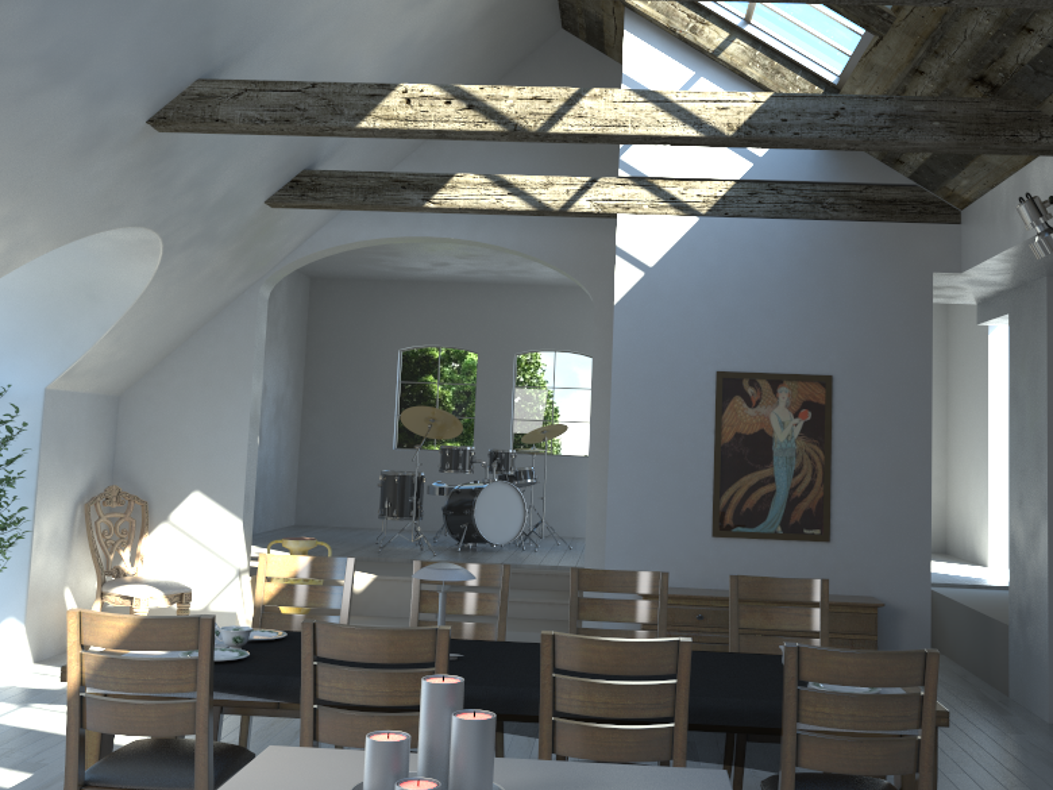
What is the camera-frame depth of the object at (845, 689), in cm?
429.3
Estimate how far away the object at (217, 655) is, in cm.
442.8
